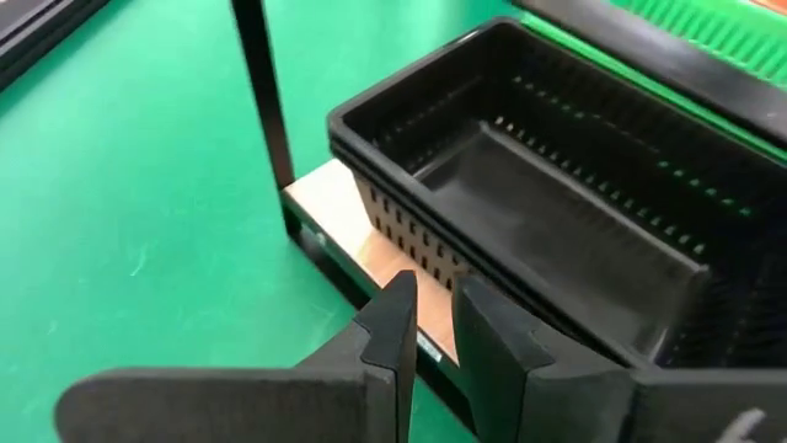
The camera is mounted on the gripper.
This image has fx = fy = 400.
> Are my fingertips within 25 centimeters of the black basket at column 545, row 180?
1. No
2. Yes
2. Yes
